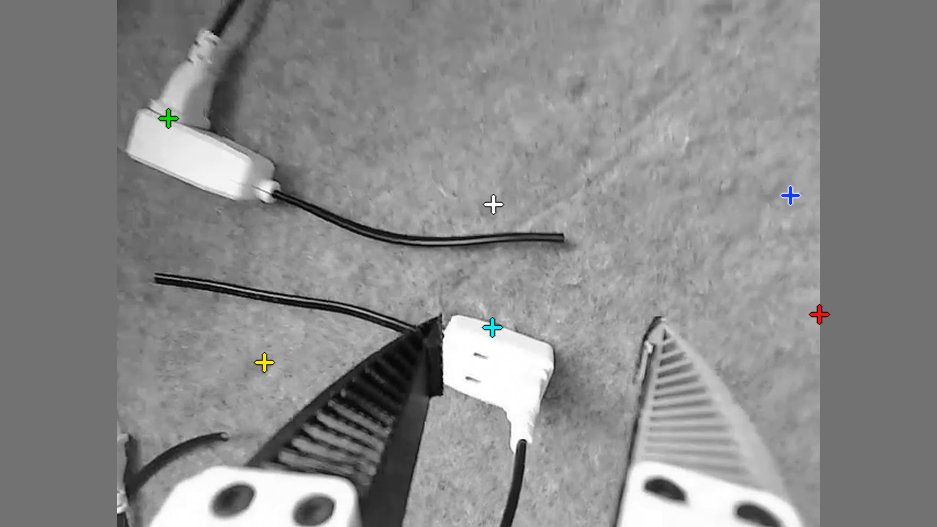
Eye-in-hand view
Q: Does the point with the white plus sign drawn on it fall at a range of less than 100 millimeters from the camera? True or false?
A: false
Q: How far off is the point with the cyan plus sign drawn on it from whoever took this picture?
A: 219 millimeters
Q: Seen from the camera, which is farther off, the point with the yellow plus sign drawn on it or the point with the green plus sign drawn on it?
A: the point with the yellow plus sign drawn on it
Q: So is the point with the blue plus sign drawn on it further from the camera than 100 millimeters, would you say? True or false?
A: true
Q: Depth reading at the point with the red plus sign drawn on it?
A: 216 millimeters
